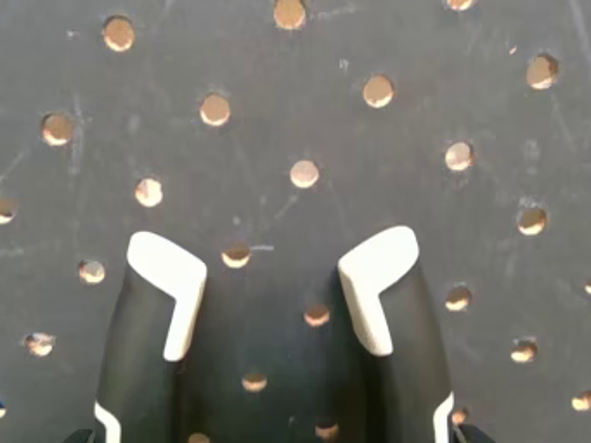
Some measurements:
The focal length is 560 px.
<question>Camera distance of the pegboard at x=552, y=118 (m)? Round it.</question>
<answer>0.09 m</answer>
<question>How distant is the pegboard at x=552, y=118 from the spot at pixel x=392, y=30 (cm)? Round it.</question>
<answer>3 cm</answer>
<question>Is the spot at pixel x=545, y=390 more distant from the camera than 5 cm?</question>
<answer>yes</answer>
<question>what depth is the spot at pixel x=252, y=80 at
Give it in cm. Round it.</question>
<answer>9 cm</answer>
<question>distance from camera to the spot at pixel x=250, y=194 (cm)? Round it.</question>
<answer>9 cm</answer>
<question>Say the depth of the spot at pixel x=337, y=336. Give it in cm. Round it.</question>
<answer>10 cm</answer>
